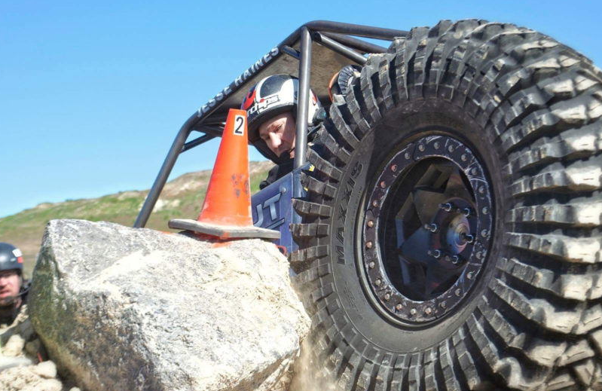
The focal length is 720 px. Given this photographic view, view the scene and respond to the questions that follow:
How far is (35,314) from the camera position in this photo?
2.93 m

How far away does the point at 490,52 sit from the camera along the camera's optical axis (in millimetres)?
2863

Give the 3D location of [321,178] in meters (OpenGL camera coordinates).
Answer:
(0.10, 0.09, -3.59)

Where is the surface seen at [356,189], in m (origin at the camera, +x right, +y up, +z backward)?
(0.26, 0.03, -3.43)

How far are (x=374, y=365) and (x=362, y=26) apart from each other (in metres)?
2.37

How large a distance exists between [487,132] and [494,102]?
0.12 meters

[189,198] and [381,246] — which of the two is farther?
[189,198]

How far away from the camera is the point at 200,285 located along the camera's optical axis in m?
2.94

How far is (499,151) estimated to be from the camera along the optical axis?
2694mm

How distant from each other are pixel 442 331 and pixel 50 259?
1596 mm

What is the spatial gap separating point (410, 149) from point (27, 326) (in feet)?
6.06

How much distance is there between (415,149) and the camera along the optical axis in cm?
318

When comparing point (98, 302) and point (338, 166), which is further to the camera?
point (338, 166)

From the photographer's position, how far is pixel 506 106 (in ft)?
8.82

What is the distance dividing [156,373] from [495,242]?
1315mm

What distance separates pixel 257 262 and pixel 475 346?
1.07 metres

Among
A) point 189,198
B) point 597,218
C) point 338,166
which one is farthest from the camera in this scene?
point 189,198

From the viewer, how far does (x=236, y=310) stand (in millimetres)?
2901

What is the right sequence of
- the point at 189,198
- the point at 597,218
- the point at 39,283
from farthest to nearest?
the point at 189,198, the point at 39,283, the point at 597,218

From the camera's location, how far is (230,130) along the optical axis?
156 inches

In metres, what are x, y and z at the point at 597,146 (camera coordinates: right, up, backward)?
(1.03, 0.17, -2.52)

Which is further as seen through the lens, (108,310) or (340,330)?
(340,330)

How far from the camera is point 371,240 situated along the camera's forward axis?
334cm
